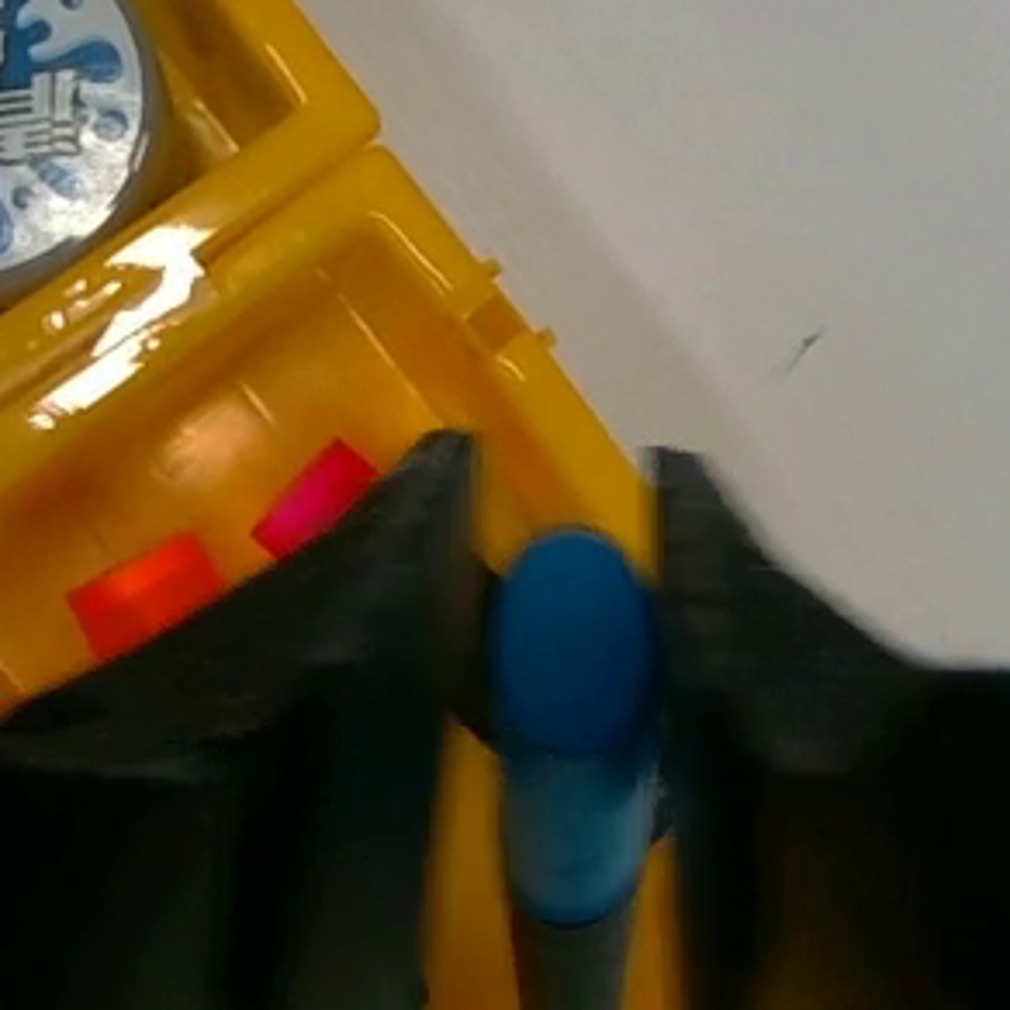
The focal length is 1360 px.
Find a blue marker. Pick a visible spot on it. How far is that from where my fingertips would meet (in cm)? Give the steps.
Where the fingertips would meet: at (553, 475), depth ≈ 14.9 cm
Blue marker: at (575, 613), depth ≈ 12.3 cm
Ahead = object depth - fingertip depth = 12.3 - 14.9 = -2.6 cm
Right of the fingertips ≈ 0.3 cm
Down from the fingertips ≈ 1.0 cm
Total distance = sqrt(ahead^2 + right^2 + down^2) = sqrt((-2.6)^2 + 0.3^2 + 1.0^2) = 2.8 cm
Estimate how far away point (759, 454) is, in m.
0.31
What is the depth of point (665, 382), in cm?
30.5
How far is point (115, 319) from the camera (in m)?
0.20
